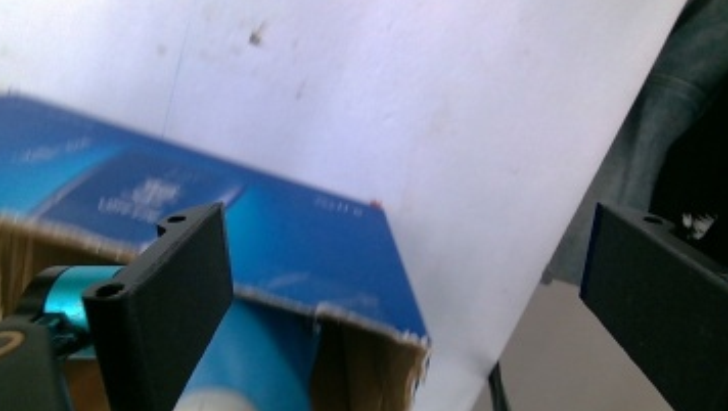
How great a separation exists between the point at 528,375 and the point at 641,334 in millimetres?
1348

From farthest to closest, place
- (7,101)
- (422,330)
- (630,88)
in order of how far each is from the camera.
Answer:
(630,88) → (7,101) → (422,330)

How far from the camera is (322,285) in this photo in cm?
17.5

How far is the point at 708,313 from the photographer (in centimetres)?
6.8

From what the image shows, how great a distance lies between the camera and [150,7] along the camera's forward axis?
0.27 metres

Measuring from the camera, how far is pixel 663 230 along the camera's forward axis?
8.6 cm

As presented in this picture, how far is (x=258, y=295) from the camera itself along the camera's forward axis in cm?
15.4

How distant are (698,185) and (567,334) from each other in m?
0.93

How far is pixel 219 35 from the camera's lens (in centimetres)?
28.0

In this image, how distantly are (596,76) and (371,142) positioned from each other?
16.2 cm

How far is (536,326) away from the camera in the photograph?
1.22 meters

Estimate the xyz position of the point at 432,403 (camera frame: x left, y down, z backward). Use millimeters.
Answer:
(-60, 175, -385)

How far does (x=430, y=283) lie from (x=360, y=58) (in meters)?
0.17

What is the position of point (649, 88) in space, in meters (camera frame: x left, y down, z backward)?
(-0.286, -0.117, -0.443)

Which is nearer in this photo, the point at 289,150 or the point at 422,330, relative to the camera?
the point at 422,330

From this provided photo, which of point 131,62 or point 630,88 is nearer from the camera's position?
point 131,62

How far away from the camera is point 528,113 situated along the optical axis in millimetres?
311
